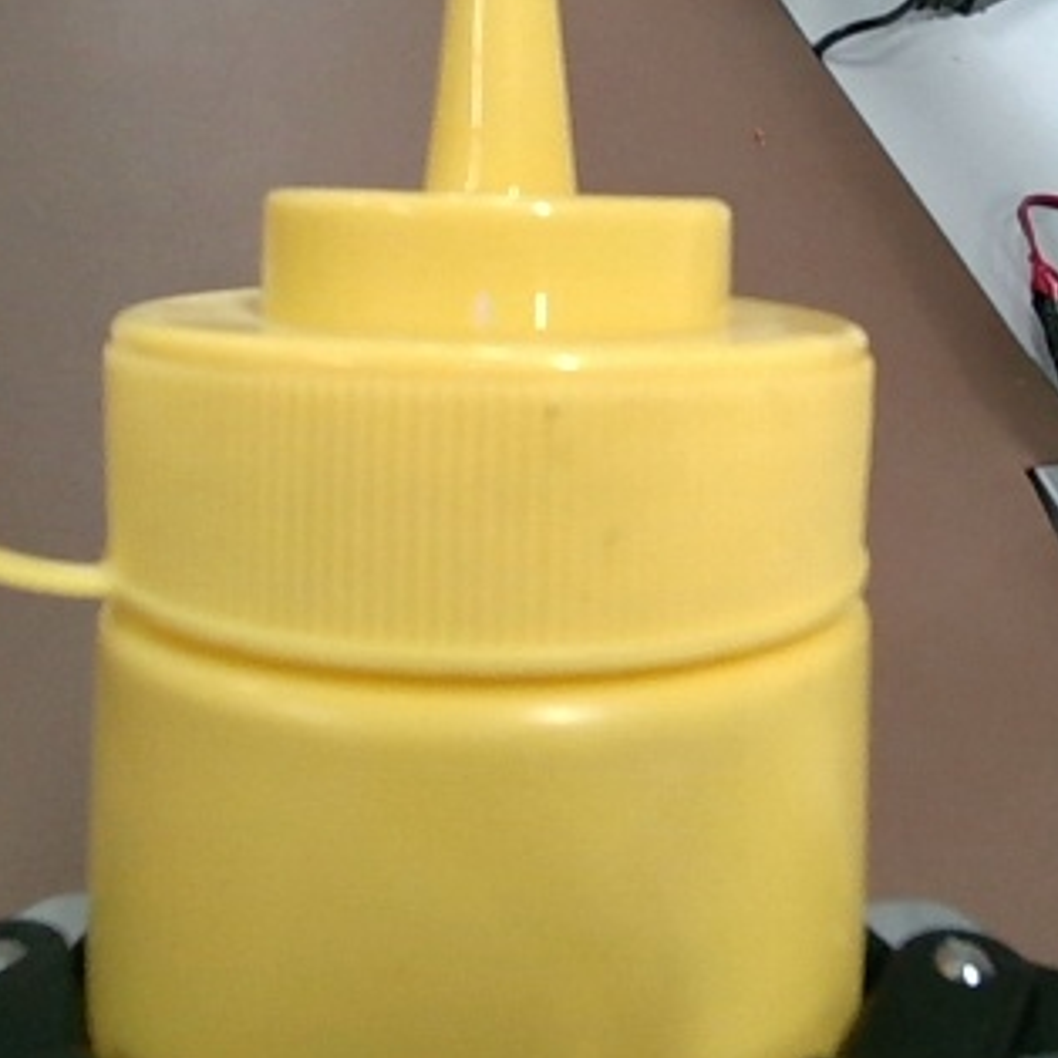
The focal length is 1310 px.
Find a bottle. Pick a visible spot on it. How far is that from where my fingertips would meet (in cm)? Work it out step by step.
Where the fingertips would meet: at (525, 824), depth ≈ 16.4 cm
Bottle: at (480, 712), depth ≈ 7.9 cm
Ahead = object depth - fingertip depth = 7.9 - 16.4 = -8.5 cm
Right of the fingertips ≈ 0.3 cm
Down from the fingertips ≈ -3.8 cm
Straight-line distance = √(ahead² + right² + down²) = √((-8.5)² + 0.3² + (-3.8)²) = 9.3 cm
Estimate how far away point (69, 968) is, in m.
0.102
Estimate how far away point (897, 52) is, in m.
0.713
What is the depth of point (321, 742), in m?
0.079
